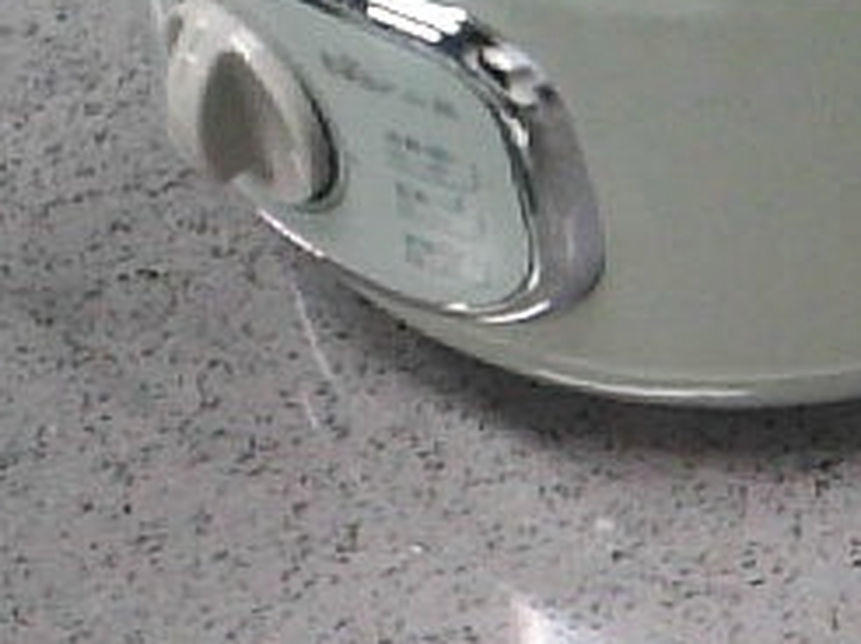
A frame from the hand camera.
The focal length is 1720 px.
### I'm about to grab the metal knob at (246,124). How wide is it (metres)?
~0.037 metres

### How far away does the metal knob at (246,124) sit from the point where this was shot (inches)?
~11.7 inches

